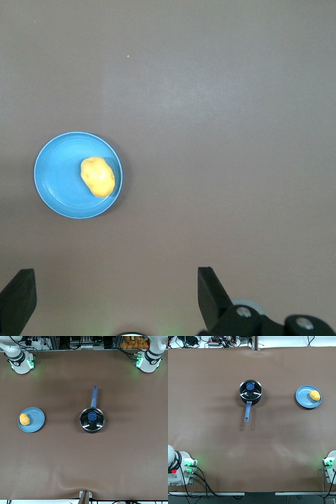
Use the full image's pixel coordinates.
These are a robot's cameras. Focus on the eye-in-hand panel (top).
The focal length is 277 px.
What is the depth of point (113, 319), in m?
0.71
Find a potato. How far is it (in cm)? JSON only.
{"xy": [98, 176], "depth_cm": 59.1}
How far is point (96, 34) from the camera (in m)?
0.59
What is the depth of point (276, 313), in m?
0.71
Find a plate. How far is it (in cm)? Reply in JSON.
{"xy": [59, 190], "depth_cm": 64.3}
